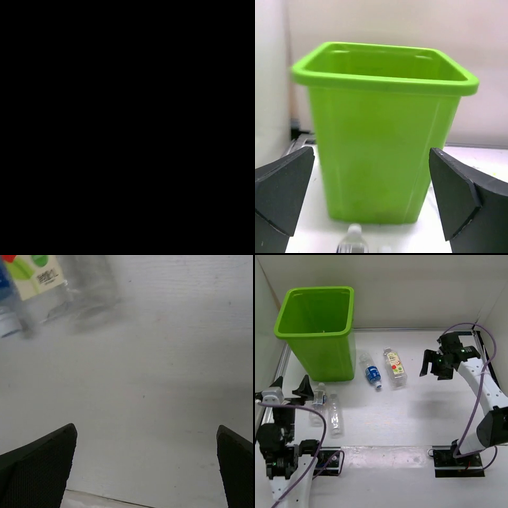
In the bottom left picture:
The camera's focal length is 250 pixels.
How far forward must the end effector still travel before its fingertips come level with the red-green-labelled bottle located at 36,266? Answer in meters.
0.138 m.
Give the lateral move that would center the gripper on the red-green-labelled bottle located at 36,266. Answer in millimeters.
95 mm to the left.
